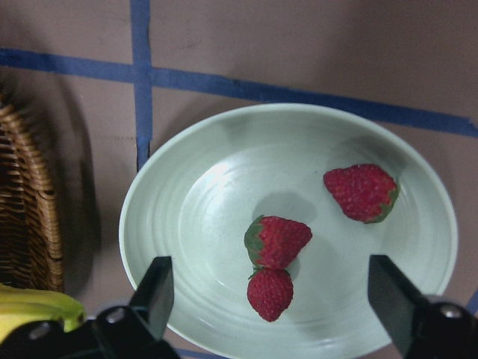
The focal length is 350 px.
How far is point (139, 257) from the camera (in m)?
0.222
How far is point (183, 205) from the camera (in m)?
0.214
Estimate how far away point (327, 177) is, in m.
0.195
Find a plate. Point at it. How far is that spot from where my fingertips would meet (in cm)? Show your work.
Where the fingertips would meet: pixel (270, 263), depth ≈ 15.9 cm
Plate: pixel (248, 162), depth ≈ 19.6 cm
Ahead = object depth - fingertip depth = 19.6 - 15.9 = 3.7 cm
Right of the fingertips ≈ -1.0 cm
Down from the fingertips ≈ -4.8 cm
Straight-line distance = √(ahead² + right² + down²) = √(3.7² + (-1.0)² + (-4.8)²) = 6.1 cm
